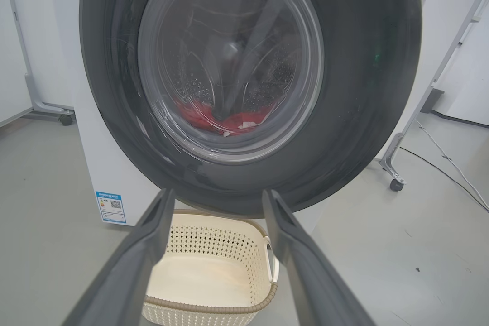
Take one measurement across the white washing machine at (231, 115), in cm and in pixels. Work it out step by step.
Real size ≈ 50.5 cm
Opposite edges: (76, 115), (400, 115)
Apparent size = 400 - 76 = 324 px
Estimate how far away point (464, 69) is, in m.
2.06
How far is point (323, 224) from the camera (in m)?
0.78
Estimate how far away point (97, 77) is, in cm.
35.5
